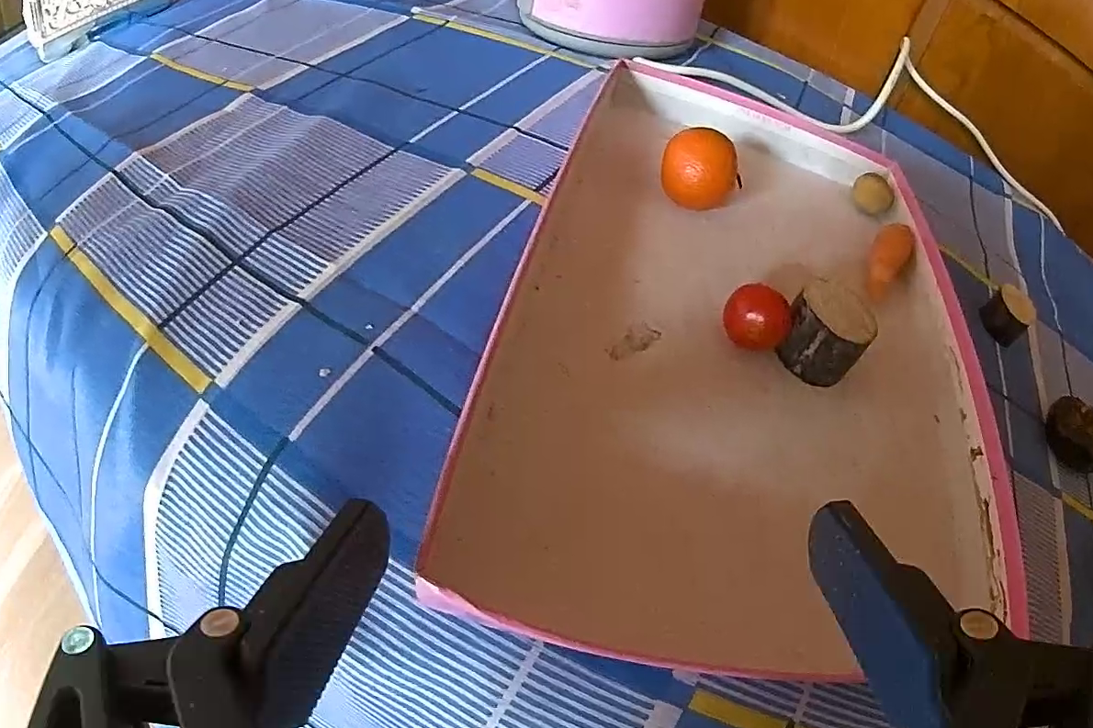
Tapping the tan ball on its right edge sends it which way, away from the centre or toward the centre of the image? toward the centre
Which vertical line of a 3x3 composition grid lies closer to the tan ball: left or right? right
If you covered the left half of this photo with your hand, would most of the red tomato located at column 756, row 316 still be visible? yes
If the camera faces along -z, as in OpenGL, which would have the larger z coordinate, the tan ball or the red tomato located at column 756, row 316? the red tomato
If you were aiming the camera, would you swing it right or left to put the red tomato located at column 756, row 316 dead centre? right
